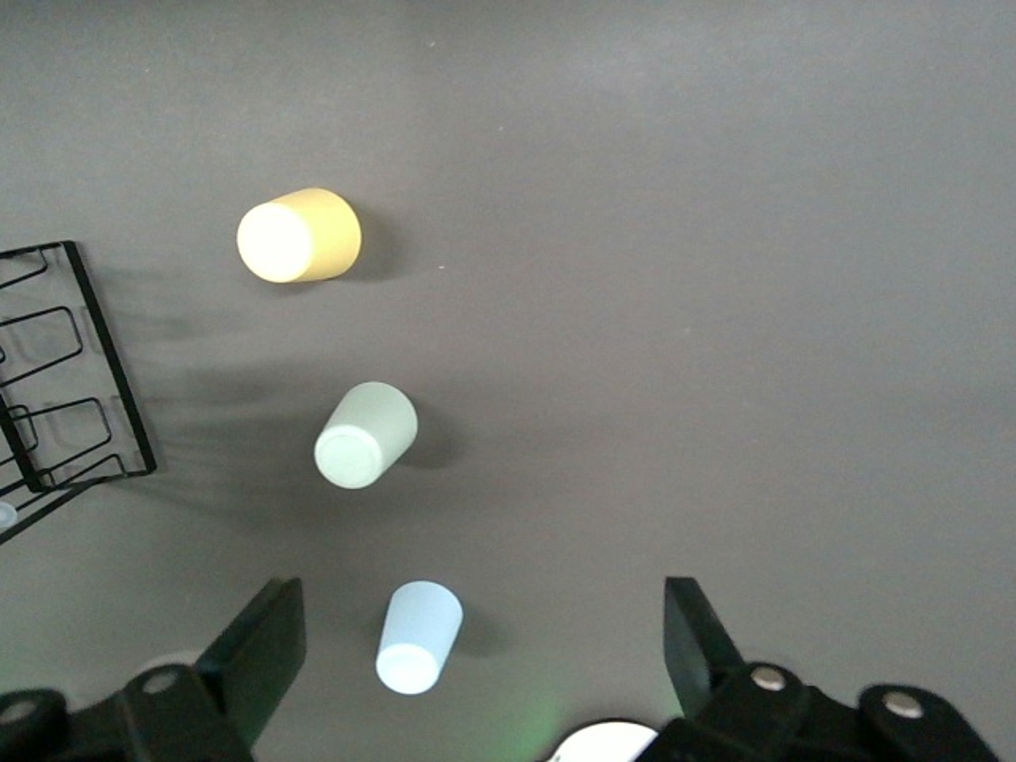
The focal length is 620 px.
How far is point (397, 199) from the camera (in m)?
0.510
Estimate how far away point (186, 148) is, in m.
0.507
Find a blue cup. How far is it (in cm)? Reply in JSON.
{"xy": [421, 637], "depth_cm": 55.4}
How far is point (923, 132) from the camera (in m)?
0.471
